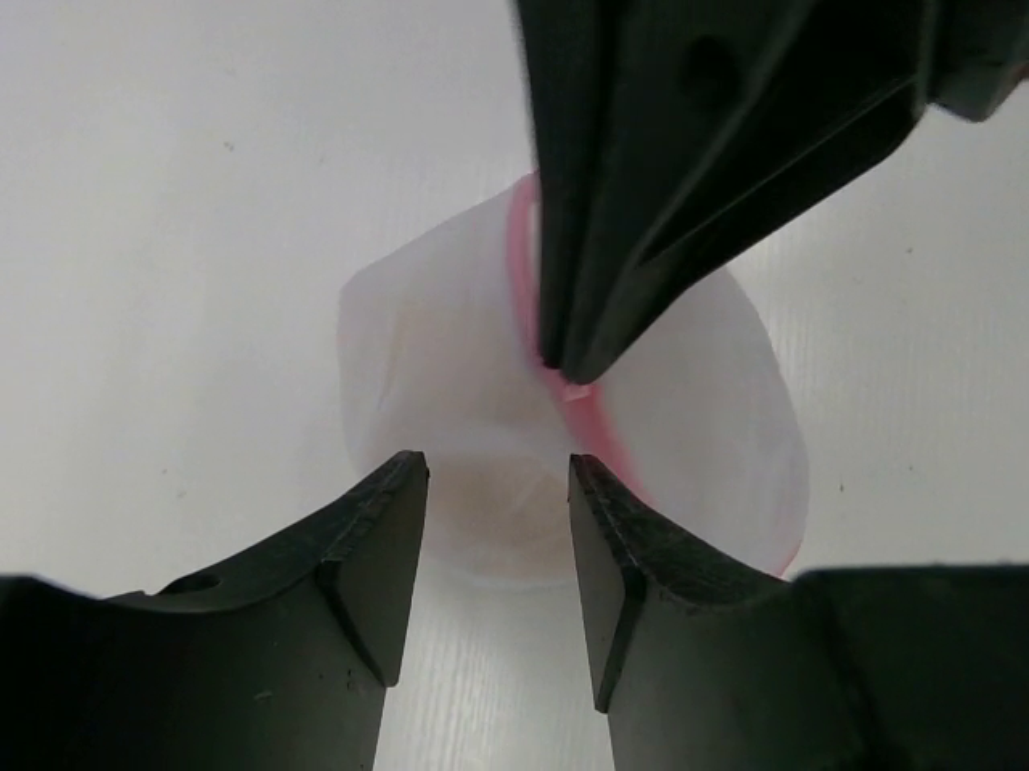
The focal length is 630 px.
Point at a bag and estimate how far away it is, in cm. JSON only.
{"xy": [692, 418], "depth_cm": 30.4}
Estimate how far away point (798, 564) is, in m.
0.297
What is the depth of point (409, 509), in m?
0.132
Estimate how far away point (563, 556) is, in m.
0.284
